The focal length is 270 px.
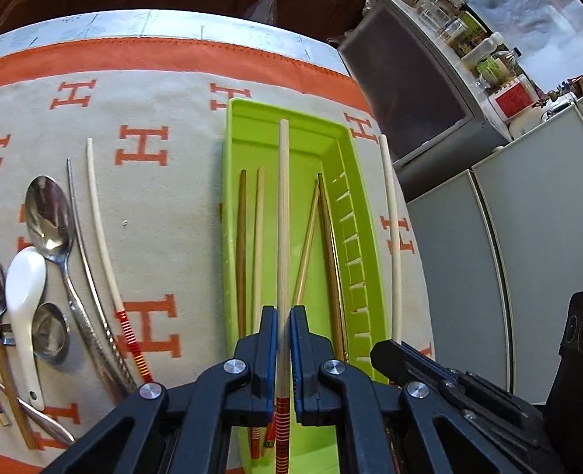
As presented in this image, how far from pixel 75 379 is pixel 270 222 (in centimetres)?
20.2

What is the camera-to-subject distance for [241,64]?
0.28 meters

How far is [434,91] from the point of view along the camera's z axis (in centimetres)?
55.2

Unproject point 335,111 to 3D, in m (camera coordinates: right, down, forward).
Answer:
(0.058, -0.164, 0.323)

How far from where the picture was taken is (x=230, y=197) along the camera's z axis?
0.17 meters

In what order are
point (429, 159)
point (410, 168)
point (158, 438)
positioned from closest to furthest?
point (158, 438), point (429, 159), point (410, 168)

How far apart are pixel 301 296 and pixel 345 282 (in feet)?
0.14

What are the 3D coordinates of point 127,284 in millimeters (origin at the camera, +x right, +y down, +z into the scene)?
(-115, 33, 163)

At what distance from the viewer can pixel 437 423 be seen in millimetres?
54

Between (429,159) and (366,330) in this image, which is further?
(429,159)

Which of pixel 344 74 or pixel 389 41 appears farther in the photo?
pixel 389 41

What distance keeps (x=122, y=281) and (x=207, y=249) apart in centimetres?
7.0

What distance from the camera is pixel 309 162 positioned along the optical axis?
26.8 centimetres

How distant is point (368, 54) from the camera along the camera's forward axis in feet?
2.42

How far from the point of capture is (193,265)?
0.622 ft

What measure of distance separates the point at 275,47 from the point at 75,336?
430 mm

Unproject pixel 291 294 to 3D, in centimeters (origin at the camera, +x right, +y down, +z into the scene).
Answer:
(0.0, 4.7, 21.7)

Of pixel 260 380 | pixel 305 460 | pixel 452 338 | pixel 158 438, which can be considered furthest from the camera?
pixel 452 338

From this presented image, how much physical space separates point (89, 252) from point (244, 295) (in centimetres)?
12.4

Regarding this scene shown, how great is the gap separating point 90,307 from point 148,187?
0.10m

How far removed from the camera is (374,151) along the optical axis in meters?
0.33

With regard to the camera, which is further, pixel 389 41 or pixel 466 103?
pixel 389 41

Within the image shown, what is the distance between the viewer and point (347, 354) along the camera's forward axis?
0.21 meters
